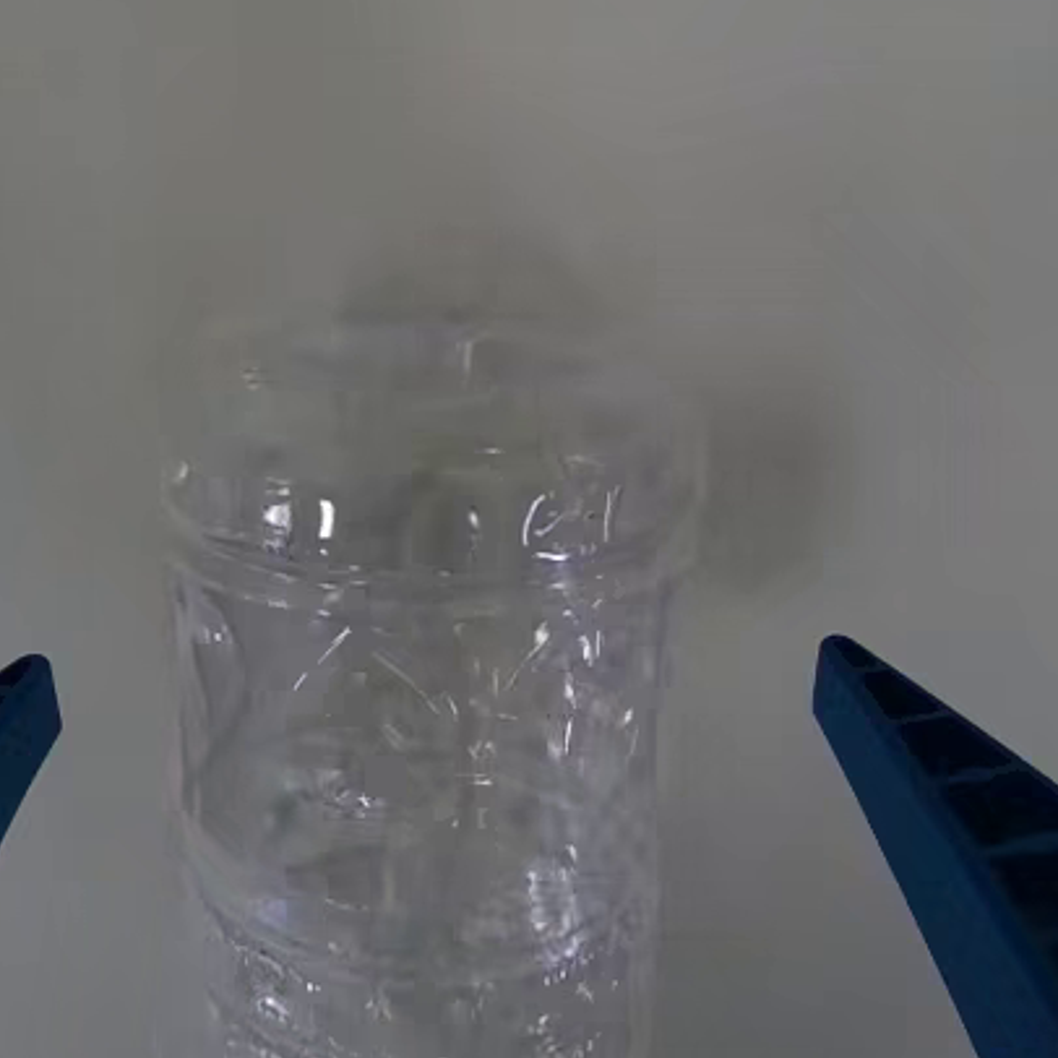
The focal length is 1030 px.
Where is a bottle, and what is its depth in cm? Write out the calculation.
Position in the image: (420, 644)
Edge pixels: (178, 763), (655, 763)
Size in pixels = 655 − 178 = 477 px
Physical size ≈ 7.3 cm
Depth = focal length × physical size ÷ size in pixels = 1030 × 7.3 ÷ 477 = 15.8 cm
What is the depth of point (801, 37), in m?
0.14
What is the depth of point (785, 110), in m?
0.15
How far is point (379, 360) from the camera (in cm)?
14.7
